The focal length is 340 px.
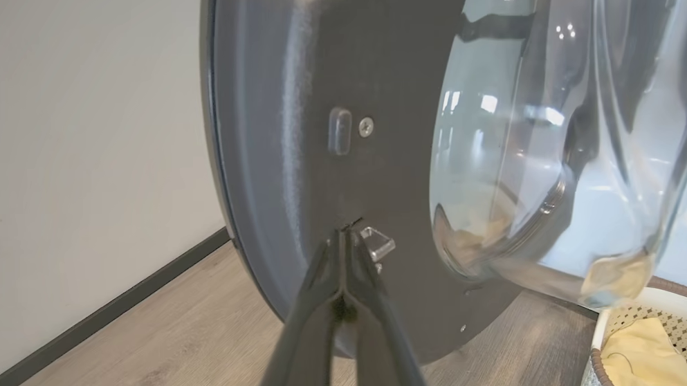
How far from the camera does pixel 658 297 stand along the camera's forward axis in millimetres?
479

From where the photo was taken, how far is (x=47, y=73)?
52.3 cm

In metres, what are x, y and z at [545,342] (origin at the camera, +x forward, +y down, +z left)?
(0.585, 0.261, -0.351)

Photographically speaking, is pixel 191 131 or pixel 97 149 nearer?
pixel 97 149

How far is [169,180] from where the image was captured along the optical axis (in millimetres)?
750

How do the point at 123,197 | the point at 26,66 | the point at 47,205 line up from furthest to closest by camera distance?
the point at 123,197, the point at 47,205, the point at 26,66

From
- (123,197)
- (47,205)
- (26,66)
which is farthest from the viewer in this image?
(123,197)

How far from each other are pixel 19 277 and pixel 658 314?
106.0 centimetres

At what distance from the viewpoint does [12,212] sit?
0.55m

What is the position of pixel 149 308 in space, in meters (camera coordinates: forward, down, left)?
(0.788, 0.269, 0.452)

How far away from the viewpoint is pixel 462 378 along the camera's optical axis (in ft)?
1.86

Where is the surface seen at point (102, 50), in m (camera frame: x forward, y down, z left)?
(0.568, -0.243, 0.411)

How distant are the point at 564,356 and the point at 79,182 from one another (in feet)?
2.96

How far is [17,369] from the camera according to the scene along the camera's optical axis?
634 mm

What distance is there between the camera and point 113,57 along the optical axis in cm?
58.3

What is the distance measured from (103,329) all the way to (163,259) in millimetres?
192

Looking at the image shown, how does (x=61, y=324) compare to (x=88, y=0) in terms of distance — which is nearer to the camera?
(x=88, y=0)

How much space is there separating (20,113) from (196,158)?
32.2cm

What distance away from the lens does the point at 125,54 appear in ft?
1.95

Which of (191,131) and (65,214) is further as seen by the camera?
(191,131)

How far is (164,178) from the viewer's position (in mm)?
738

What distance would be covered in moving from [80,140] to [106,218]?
0.17 meters

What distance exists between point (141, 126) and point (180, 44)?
180mm
